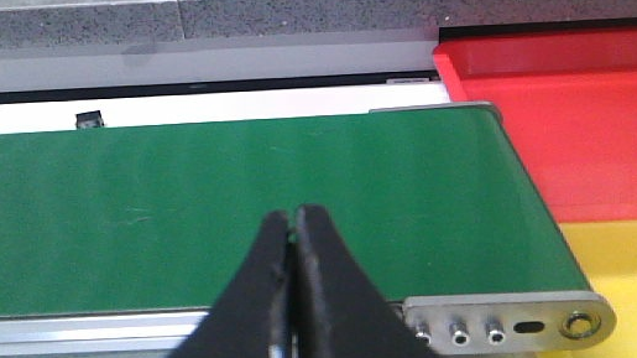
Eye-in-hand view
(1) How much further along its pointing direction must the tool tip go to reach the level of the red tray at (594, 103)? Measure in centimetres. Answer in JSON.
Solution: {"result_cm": 36.3}
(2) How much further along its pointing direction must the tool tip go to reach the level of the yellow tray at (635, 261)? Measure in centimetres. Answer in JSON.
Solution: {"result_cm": 17.8}
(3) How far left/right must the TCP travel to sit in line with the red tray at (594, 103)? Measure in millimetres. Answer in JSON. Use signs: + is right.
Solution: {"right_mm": 238}
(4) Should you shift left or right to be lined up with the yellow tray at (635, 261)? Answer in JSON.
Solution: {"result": "right"}
